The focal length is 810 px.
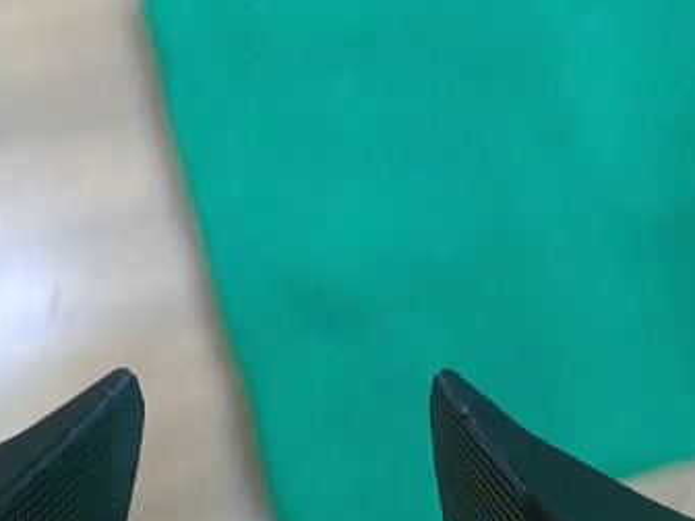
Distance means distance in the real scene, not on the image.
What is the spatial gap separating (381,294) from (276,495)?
8.1 cm

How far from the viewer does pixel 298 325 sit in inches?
11.39

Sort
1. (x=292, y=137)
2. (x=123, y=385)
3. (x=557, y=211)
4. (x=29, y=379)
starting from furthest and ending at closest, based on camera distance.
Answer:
(x=557, y=211) → (x=292, y=137) → (x=29, y=379) → (x=123, y=385)

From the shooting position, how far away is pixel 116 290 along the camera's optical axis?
0.915 ft

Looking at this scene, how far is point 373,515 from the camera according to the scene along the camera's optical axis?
29.3 cm

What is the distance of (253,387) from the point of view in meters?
0.28

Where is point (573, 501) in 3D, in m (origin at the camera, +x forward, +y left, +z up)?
(0.086, -0.024, -0.026)

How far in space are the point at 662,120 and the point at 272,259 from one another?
174 millimetres

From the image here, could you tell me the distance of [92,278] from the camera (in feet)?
0.91

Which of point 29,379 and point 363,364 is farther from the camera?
point 363,364

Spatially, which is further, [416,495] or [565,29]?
[565,29]

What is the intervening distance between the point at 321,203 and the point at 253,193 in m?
0.03

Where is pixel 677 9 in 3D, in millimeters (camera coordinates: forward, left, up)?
(347, -138, 105)

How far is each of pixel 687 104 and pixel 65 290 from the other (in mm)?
259

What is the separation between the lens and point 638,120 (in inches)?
13.18

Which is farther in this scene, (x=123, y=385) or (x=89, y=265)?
(x=89, y=265)

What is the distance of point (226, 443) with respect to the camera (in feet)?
0.93

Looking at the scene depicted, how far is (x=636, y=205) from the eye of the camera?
1.088ft

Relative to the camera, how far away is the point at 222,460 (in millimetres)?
284

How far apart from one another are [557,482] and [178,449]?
0.687ft

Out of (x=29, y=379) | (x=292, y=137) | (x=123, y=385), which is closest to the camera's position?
(x=123, y=385)

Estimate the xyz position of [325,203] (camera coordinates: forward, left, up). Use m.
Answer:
(0.294, 0.008, 0.020)
